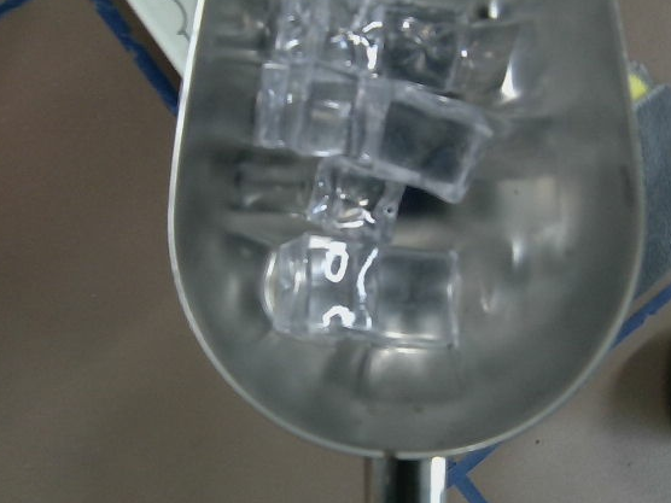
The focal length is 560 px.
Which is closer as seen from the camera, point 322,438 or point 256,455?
point 322,438

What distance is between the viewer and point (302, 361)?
0.142 m

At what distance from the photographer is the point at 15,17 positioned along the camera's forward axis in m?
0.320

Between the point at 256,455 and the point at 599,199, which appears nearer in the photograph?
the point at 599,199

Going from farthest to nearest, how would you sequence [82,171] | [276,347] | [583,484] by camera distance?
[583,484] → [82,171] → [276,347]

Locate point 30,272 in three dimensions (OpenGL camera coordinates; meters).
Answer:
(-0.175, -0.012, -0.325)

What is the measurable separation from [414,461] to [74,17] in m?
0.321

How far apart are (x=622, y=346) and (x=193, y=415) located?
0.953 feet

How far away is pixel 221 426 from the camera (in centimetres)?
34.3

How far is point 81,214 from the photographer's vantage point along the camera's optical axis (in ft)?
1.078

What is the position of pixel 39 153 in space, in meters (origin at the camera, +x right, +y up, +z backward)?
(-0.170, 0.056, -0.324)

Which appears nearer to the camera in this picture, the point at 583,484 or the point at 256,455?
the point at 256,455

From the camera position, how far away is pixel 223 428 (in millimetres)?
344

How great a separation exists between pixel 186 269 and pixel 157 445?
0.772ft

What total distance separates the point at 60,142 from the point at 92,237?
0.186 feet

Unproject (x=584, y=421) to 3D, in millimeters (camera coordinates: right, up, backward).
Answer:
(172, -118, -380)

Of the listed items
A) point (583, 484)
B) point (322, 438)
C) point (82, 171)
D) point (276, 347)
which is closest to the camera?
point (322, 438)

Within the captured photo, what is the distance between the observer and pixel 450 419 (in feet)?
0.421

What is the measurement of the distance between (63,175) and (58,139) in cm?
2.1

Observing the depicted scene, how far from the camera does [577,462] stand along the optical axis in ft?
1.246

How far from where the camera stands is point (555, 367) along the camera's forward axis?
5.41 inches

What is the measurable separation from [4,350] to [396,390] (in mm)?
278

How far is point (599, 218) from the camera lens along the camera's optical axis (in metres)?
0.152
